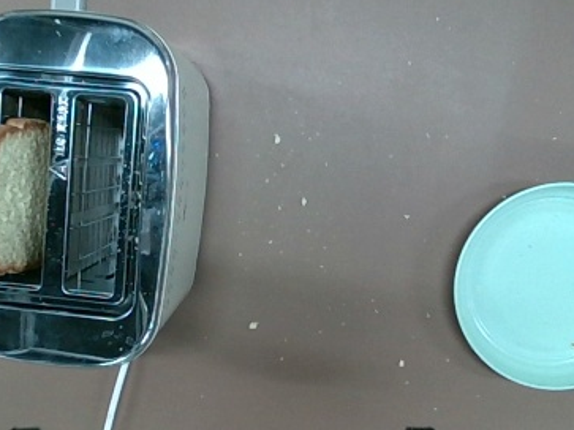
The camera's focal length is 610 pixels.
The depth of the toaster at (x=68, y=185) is 41.6 cm.
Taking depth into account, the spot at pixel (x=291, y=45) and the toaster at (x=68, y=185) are 26.9 cm apart.
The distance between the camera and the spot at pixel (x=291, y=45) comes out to 58.5 cm.
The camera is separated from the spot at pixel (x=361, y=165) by 59.6 cm.
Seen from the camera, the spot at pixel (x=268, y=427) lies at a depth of 62.5 cm.
